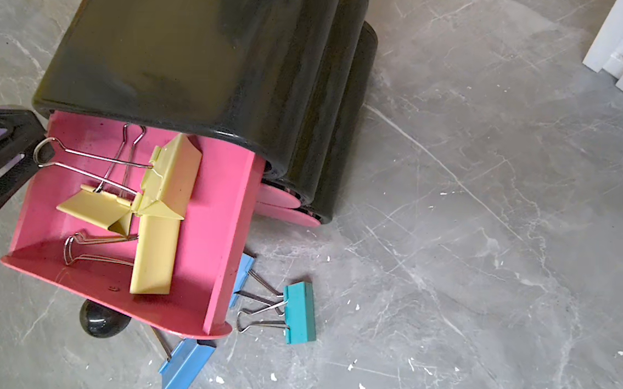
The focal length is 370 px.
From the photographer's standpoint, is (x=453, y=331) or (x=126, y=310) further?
(x=453, y=331)

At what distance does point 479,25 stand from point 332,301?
323mm

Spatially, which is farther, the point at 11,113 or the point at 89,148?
the point at 89,148

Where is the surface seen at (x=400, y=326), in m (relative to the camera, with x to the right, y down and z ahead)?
(0.082, 0.112, 0.329)

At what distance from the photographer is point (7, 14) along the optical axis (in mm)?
635

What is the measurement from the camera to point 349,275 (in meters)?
0.36

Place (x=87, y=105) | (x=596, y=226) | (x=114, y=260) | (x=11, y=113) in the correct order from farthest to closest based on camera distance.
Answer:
(x=596, y=226)
(x=114, y=260)
(x=87, y=105)
(x=11, y=113)

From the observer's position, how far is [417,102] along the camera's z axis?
0.39m

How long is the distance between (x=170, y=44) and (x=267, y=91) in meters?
0.08

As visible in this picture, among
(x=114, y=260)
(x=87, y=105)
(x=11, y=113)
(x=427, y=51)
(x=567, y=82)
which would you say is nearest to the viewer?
(x=11, y=113)

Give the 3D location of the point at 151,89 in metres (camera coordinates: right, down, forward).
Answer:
(-0.100, -0.062, 0.246)

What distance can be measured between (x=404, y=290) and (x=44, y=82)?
32.0 centimetres

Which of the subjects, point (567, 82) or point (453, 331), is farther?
point (567, 82)

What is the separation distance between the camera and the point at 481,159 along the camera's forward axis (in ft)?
1.17

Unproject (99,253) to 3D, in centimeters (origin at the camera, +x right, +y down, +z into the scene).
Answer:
(-15.7, 4.2, 29.2)

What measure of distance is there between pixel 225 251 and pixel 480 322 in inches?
8.97

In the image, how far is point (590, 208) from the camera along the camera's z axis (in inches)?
12.39

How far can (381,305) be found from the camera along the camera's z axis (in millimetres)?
340

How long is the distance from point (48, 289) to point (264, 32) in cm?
39.1

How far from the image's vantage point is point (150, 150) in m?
0.30

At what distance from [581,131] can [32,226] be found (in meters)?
0.47

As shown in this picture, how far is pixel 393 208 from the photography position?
1.198 feet

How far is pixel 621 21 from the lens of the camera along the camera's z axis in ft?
0.97
